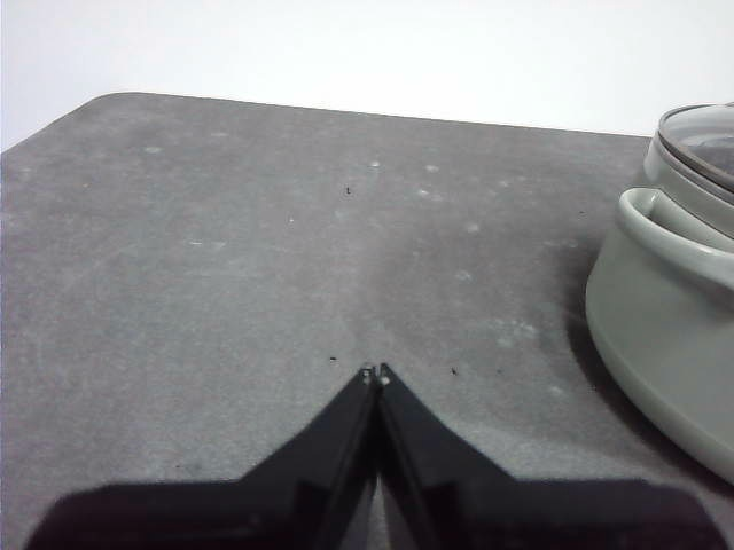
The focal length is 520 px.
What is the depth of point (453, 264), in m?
0.42
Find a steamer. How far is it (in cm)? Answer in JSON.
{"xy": [670, 309], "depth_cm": 24.2}
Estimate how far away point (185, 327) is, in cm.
32.3
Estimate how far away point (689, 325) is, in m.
0.23
